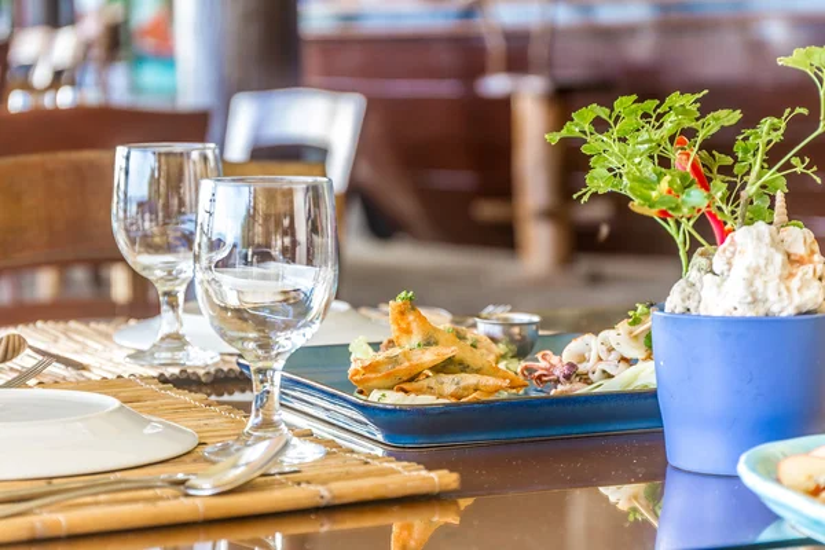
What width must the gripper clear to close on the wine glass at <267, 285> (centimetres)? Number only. 8.2
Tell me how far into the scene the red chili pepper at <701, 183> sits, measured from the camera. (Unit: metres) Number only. 1.272
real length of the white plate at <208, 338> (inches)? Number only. 8.7
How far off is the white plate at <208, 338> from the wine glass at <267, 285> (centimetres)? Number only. 47.4
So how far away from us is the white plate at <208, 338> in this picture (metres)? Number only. 1.717
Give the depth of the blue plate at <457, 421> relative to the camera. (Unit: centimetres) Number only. 133.8
